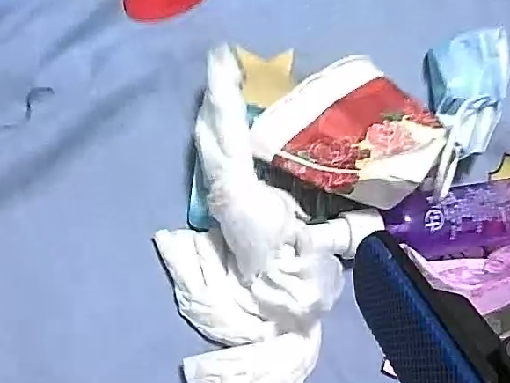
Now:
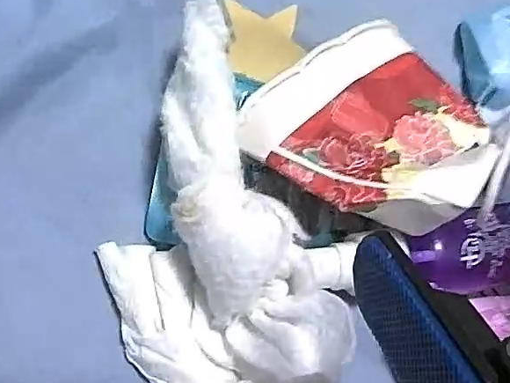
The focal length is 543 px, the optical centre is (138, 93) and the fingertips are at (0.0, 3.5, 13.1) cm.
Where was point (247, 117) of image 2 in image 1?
[256, 132]
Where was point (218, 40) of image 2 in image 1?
[234, 79]
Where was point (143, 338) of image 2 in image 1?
[192, 296]
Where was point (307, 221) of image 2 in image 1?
[307, 206]
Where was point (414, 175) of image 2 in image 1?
[380, 163]
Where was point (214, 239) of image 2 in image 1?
[237, 216]
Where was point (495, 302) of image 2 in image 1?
[463, 263]
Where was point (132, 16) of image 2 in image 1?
[168, 66]
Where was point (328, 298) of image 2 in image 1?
[324, 256]
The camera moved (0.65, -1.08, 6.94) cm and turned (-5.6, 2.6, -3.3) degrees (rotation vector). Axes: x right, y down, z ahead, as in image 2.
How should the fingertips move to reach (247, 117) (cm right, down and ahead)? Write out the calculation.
In image 1: (256, 132)
Lens distortion: small
Corrected for the turn = (256, 132) rotated by (5.6, -2.6, 3.3) degrees = (229, 85)
Shift in y = 85 - 117 = -32 px
Pixels from centre = 85 - 93 = -8 px
Depth = (focal length * move down - pixels from centre * move ahead) / shift = (543 * (-1.08) - (-8) * 6.94) / (-32) = (-586.44 - (-55.52)) / (-32) = -530.92 / (-32) = 16.6 cm
Right of the camera = (x - centre x) * depth / focal length = (247 - 138) * 16.6 / 543 = 3.3 cm
Down from the camera = (y - centre y) * depth / focal length = (117 - 93) * 16.6 / 543 = 0.7 cm
From the fingertips = (right, down, depth) - fingertips = (3.3, 0.7, 16.6) - (0.0, 3.5, 13.1) = (3.3, -2.8, 3.5) cm
Between the fingers? no
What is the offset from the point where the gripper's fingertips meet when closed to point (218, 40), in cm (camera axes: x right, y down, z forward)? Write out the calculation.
In image 1: (234, 79)
Lens distortion: small
Corrected for the turn = (234, 79) rotated by (5.6, -2.6, 3.3) degrees = (212, 31)
Shift in y = 31 - 40 = -9 px, too small to triangulate
Depth by eye ≈ 18.4 cm
Right of the camera = (x - centre x) * depth / focal length = (218 - 138) * 18.4 / 543 = 2.7 cm
Down from the camera = (y - centre y) * depth / focal length = (40 - 93) * 18.4 / 543 = -1.8 cm
From the fingertips = (right, down, depth) - fingertips = (2.7, -1.8, 18.4) - (0.0, 3.5, 13.1) = (2.7, -5.3, 5.3) cm
Between the fingers? no
